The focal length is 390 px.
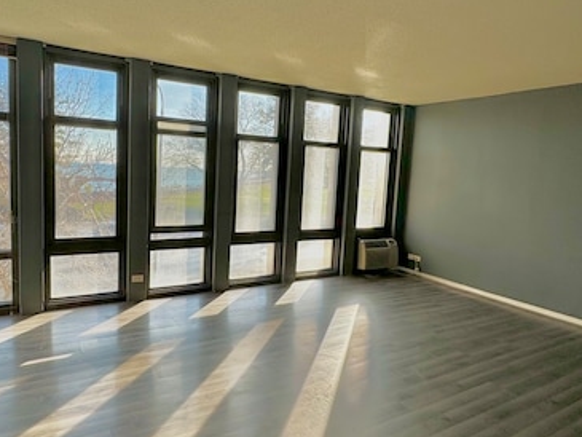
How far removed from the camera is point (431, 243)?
6335mm

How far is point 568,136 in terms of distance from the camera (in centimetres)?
477

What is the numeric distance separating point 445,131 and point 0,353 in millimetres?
6099

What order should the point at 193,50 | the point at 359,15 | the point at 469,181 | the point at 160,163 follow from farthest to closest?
the point at 469,181 > the point at 160,163 > the point at 193,50 > the point at 359,15

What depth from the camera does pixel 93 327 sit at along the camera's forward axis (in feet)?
12.0

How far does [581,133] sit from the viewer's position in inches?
184

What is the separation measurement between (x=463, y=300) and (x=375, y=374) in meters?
2.67

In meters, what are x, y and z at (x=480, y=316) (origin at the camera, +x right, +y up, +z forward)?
(2.17, -1.13, 4.78)

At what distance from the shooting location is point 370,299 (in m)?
5.17

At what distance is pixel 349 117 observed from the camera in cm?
604

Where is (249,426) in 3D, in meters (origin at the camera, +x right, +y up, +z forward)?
(-0.27, -1.28, 2.44)

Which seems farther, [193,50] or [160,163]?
[160,163]

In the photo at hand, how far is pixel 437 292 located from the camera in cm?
565

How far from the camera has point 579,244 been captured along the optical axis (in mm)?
4686

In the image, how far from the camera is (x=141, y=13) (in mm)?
2852

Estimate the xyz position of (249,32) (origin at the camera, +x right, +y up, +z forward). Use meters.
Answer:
(-0.36, 1.55, 3.24)

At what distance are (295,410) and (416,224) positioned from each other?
14.9 ft

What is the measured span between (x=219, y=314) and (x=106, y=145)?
2208mm

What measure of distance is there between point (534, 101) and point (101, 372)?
5560 millimetres

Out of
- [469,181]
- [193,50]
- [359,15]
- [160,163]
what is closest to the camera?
[359,15]

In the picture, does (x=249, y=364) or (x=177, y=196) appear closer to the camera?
(x=249, y=364)

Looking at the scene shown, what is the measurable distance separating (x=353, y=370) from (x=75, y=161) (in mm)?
3386
